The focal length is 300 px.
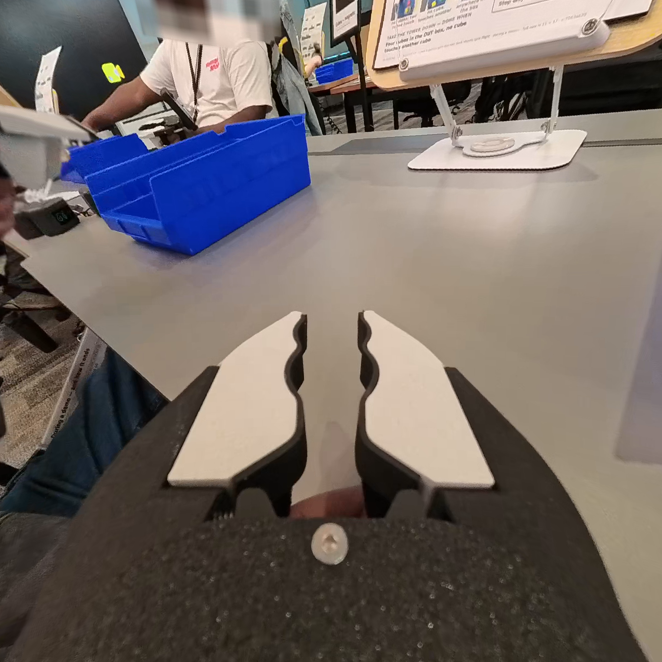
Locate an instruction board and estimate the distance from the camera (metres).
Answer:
(498, 23), 0.333 metres

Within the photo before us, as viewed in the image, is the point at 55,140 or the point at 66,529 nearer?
the point at 66,529

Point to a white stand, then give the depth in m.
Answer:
[498,152], 0.448 m

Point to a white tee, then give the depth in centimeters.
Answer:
(213, 82), 121.1 centimeters

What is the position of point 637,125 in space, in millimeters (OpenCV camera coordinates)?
(445, -299, 433)

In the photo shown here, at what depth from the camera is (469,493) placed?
2.36 inches

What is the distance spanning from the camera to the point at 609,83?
4.145ft

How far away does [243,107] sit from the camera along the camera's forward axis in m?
1.189

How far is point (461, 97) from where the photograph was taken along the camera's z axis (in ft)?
8.045

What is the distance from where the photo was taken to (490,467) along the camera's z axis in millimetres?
64

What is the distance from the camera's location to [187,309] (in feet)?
1.029

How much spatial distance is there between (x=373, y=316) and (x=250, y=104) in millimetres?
1414

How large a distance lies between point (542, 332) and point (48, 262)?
721 millimetres

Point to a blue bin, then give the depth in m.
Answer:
(210, 190), 0.399 m

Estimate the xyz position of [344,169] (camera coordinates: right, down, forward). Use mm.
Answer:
(26, -307, 572)

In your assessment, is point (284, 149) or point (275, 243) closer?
point (275, 243)

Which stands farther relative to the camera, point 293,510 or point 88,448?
point 88,448

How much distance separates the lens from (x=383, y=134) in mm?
725

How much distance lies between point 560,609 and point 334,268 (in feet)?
0.963

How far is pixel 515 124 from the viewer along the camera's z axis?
565mm

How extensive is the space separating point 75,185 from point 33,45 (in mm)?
2795
